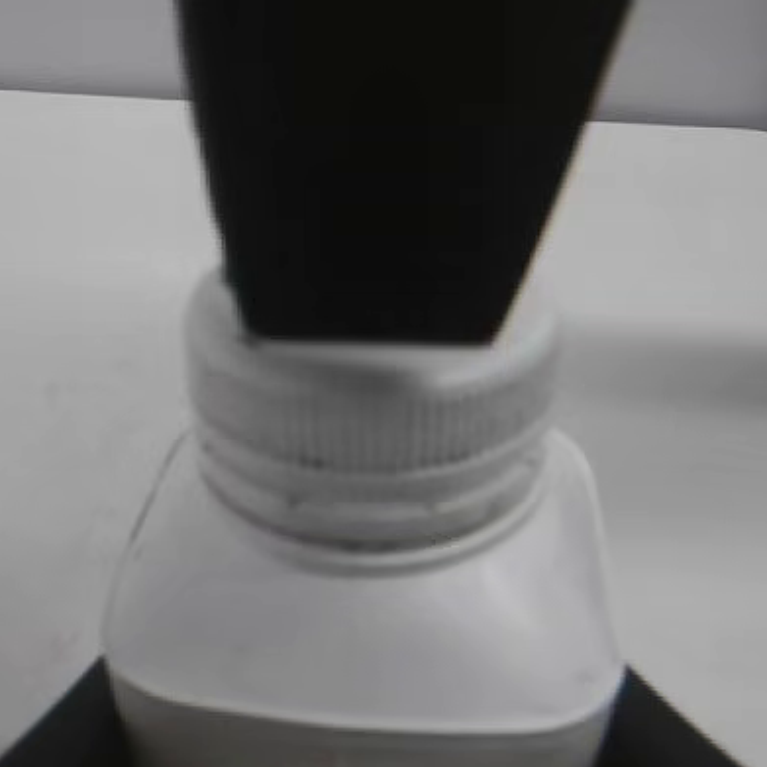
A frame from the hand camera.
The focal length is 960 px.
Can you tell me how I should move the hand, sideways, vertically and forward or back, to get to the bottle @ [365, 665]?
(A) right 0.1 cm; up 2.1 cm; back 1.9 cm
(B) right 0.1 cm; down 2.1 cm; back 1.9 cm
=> A
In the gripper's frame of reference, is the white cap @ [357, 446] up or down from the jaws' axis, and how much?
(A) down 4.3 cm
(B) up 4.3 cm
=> B
